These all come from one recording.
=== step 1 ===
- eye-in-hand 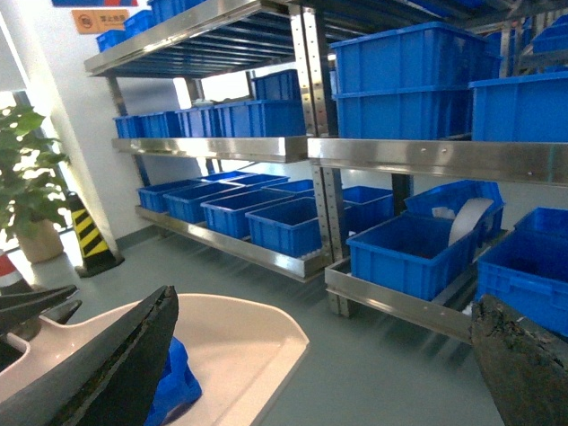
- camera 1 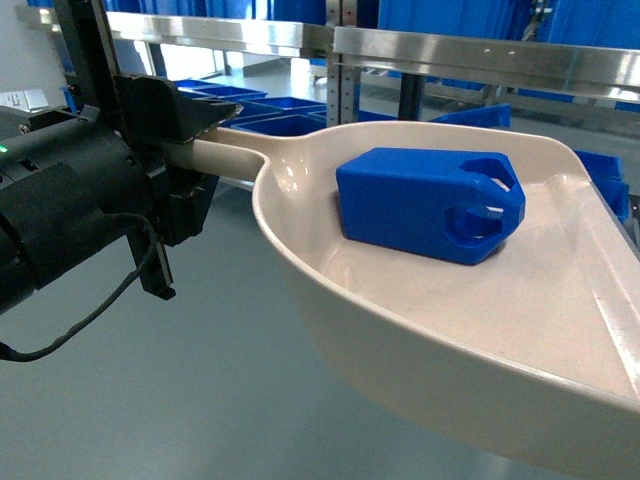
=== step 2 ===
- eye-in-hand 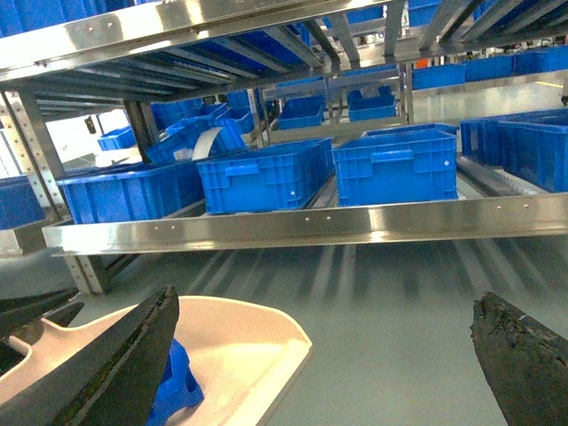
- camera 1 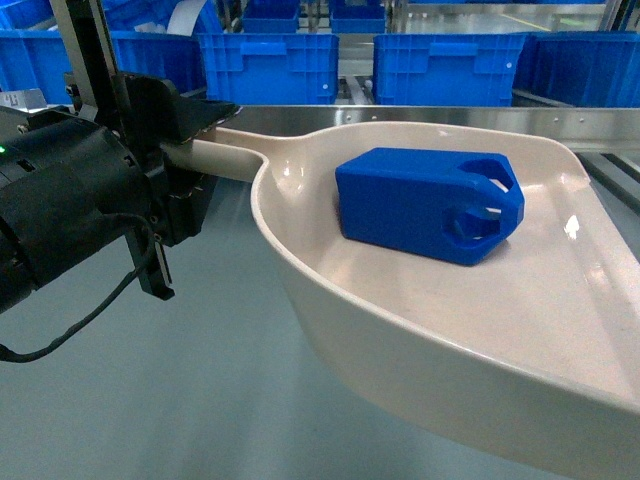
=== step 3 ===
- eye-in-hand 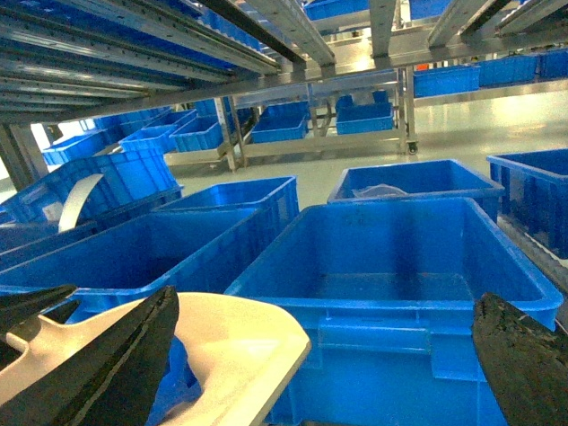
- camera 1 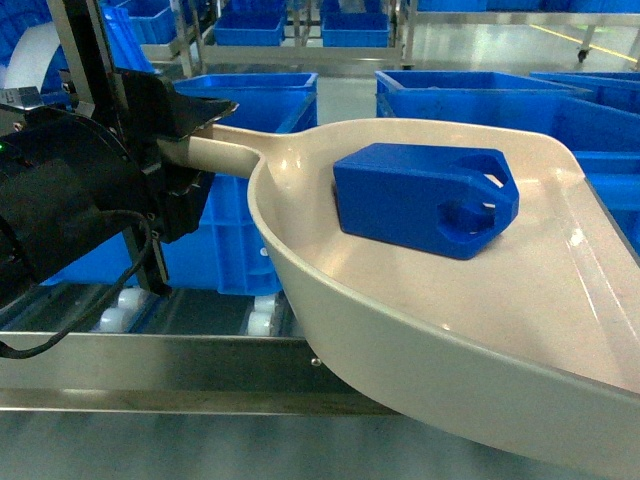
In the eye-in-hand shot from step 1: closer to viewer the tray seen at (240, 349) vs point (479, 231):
The tray seen at (240, 349).
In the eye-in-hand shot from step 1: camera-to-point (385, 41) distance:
1.0 m.
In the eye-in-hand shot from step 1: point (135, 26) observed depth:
2.1 m.
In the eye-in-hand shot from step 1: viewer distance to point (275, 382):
0.3 m.
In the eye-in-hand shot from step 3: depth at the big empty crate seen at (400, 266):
0.7 m.
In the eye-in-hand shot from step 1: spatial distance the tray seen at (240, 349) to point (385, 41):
1.0 m.
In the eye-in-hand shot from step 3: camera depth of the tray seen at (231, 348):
0.3 m.
